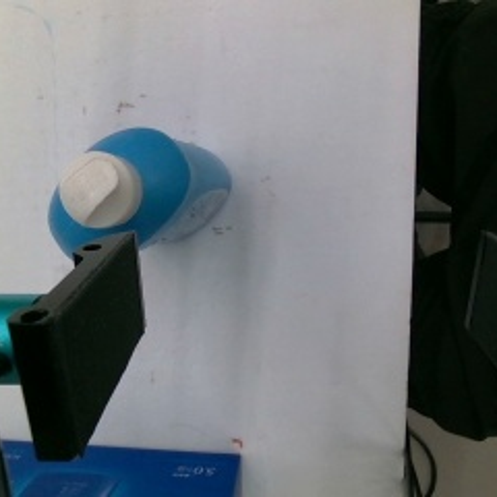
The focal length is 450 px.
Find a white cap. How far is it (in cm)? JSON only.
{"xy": [100, 183], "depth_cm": 18.8}
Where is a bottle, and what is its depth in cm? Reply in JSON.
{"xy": [143, 185], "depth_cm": 20.5}
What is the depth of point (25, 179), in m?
0.39
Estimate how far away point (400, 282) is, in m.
0.38
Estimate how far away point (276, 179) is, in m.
0.38
